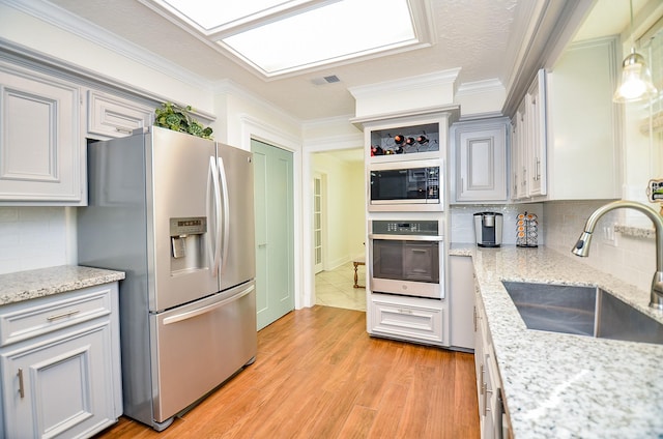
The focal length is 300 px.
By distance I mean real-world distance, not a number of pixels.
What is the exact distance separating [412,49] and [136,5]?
1.83 meters

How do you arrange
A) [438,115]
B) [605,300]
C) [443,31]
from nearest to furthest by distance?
[605,300] → [443,31] → [438,115]

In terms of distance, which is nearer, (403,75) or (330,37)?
(330,37)

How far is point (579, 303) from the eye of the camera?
1.50m

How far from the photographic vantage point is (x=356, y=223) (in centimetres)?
773

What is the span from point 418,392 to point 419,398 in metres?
0.06

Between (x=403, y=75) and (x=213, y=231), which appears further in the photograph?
(x=403, y=75)

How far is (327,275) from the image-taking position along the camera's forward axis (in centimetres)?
600

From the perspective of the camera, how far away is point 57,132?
1.76 meters

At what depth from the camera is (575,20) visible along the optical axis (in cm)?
139

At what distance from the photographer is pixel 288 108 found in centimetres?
351

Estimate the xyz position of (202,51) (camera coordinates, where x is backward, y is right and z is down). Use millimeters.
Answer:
(-2303, -979, -1278)

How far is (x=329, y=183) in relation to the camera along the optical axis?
6477 mm

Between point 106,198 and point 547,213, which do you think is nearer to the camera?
point 106,198

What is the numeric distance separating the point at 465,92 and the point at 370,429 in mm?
2962

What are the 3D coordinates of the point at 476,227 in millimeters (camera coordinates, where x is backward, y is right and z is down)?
(-3053, 1454, 78)

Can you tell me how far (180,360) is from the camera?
1874 millimetres

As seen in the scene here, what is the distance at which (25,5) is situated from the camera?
169cm

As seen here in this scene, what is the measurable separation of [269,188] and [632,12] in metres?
2.99

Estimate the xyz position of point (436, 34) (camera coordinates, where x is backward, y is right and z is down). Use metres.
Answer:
(-2.11, 0.73, -1.28)

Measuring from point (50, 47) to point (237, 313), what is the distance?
2.06m

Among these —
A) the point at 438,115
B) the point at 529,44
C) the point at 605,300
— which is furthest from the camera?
the point at 438,115

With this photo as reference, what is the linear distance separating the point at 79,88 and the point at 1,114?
0.42 metres
